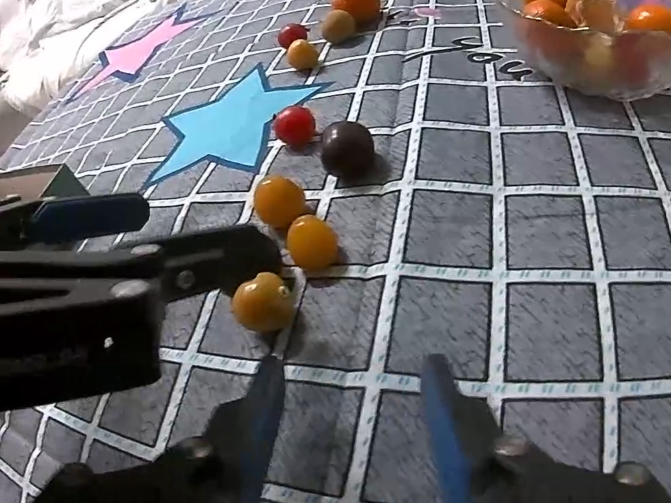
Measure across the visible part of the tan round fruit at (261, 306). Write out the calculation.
Real span ~ 2.2 cm
Edges: (236, 321), (288, 290)
Span in pixels = sqrt((288 - 236)**2 + (321 - 290)**2) = 61 px
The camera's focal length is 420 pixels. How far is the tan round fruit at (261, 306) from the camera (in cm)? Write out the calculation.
Distance = focal length * real span / span in pixels = 420 * 2.2 / 61 = 15.1 cm
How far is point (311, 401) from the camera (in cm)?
13.6
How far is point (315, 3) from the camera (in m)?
0.36
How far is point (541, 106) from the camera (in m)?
0.19
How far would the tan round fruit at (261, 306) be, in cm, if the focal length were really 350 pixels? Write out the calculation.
Distance = focal length * real span / span in pixels = 350 * 2.2 / 61 = 12.6 cm
